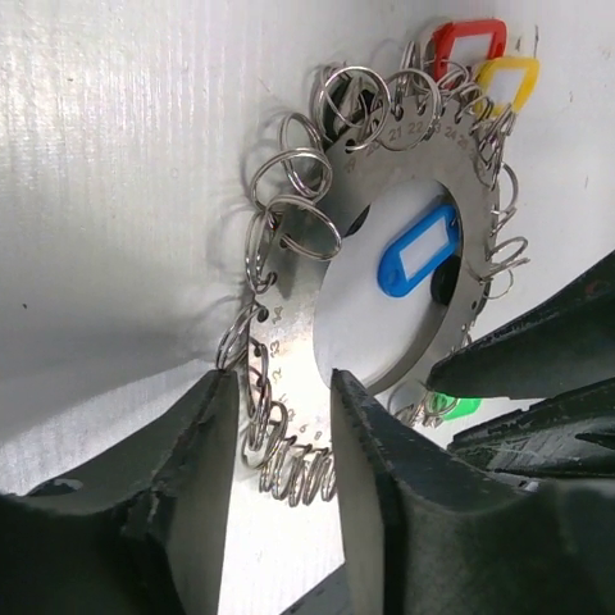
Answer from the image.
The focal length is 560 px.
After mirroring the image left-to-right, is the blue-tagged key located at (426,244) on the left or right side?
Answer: Left.
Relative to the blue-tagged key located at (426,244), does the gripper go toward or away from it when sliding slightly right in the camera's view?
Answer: Toward.
